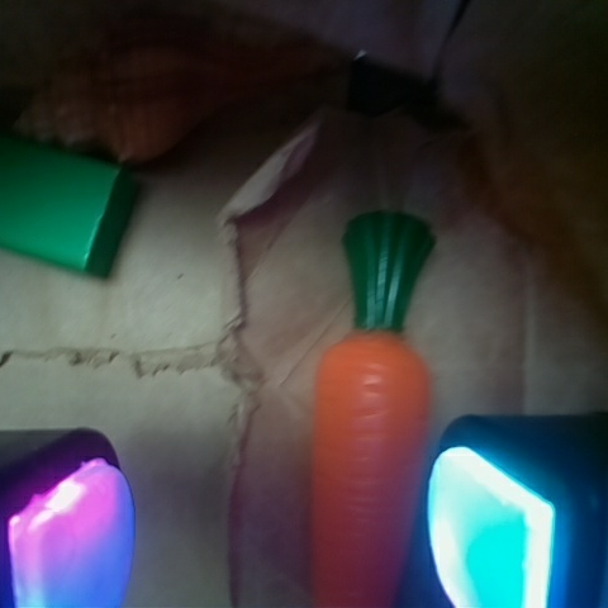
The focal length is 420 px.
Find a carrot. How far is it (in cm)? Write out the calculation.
Position in the image: (373, 392)
Edge pixels: (316, 408), (427, 413)
Span in the image = sqrt((427 - 316)^2 + (413 - 408)^2) = 111 px
Actual span: about 2.8 cm
Distance from the camera = focal length * actual span / span in the image = 420 * 2.8 / 111 = 10.6 cm
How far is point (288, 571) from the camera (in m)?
0.114
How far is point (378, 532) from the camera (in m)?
0.098
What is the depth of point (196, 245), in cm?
12.2
